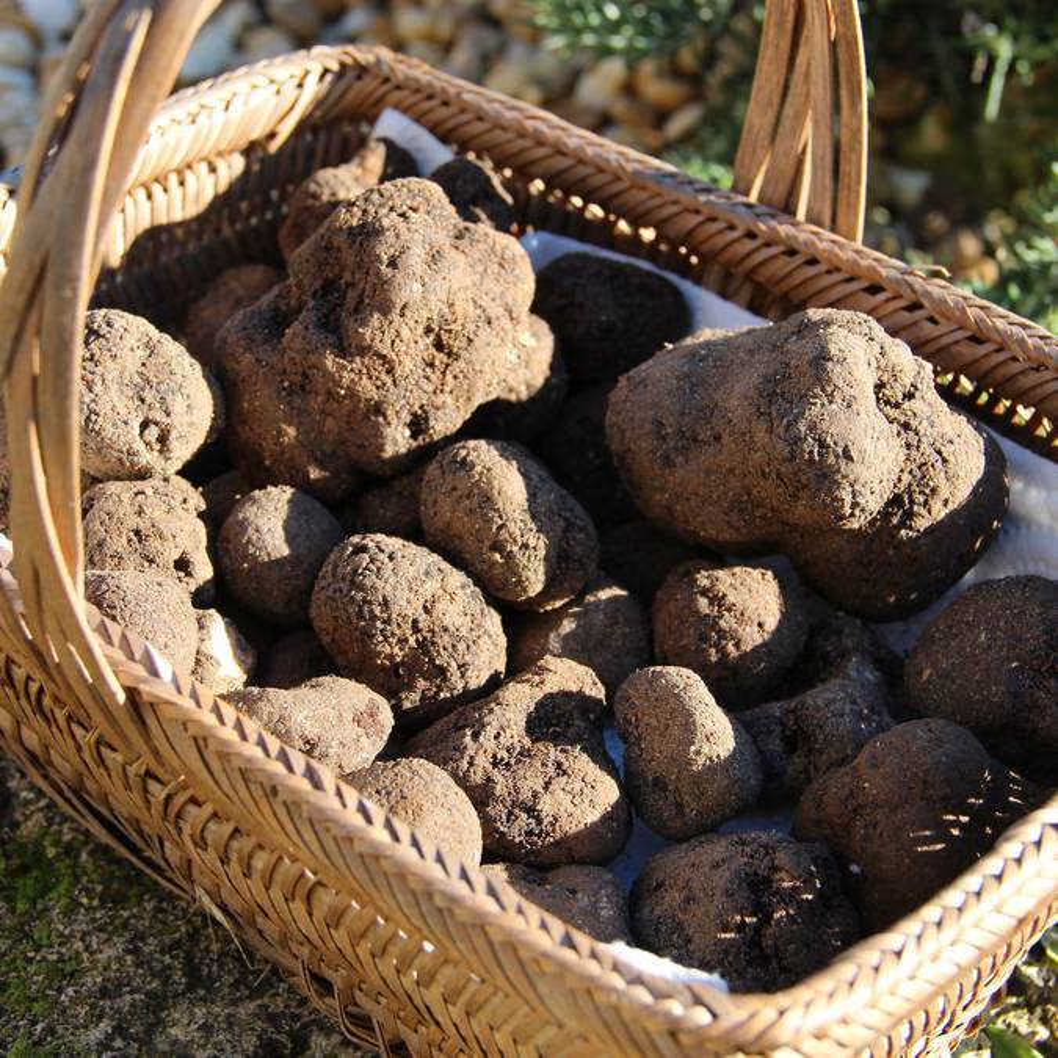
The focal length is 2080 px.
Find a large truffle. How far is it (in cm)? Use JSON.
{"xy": [814, 456], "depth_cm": 50.2}
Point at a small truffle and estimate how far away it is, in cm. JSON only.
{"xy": [909, 814], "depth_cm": 46.3}
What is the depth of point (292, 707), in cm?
47.5
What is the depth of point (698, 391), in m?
0.534
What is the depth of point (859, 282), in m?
0.562
